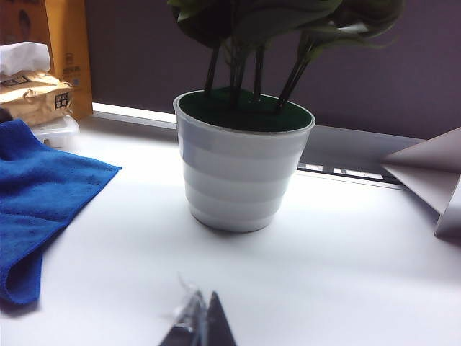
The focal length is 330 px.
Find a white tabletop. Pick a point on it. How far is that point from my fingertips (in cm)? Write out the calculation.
Where the fingertips would meet: pixel (204, 305), depth ≈ 9.5 cm
White tabletop: pixel (346, 274), depth ≈ 34.7 cm
Forward = object depth - fingertip depth = 34.7 - 9.5 = 25.2 cm
Right of the fingertips ≈ 12.5 cm
Down from the fingertips ≈ 6.8 cm
Total distance = √(forward² + right² + down²) = √(25.2² + 12.5² + 6.8²) = 28.9 cm
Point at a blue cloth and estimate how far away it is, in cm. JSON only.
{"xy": [43, 202], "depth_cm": 38.7}
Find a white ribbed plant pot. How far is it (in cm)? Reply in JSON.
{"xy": [241, 169], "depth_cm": 33.3}
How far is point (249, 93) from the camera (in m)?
0.419
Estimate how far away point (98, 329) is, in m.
0.260
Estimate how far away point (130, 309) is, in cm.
28.0
